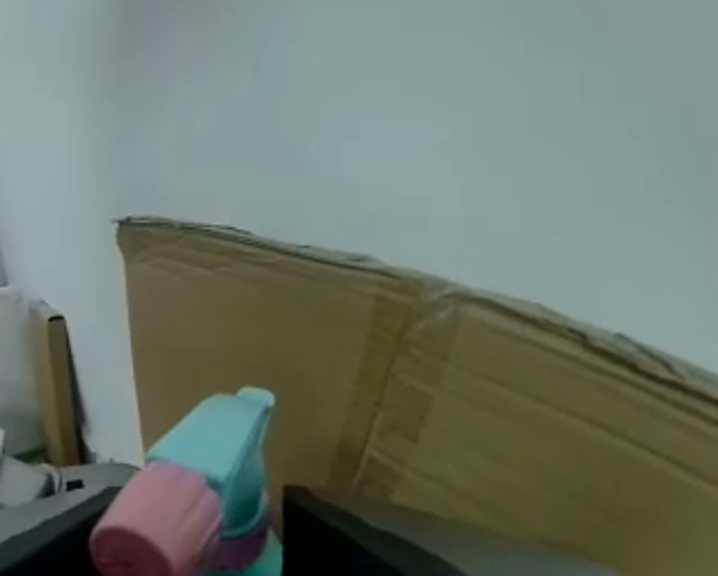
The surface at (x=400, y=173) is at a depth of 0.180 m.
Comparing the surface at (x=310, y=329) and the surface at (x=519, y=294), the smaller distance from the camera belongs to the surface at (x=519, y=294).
The surface at (x=294, y=299) has a depth from the camera of 0.204 m.
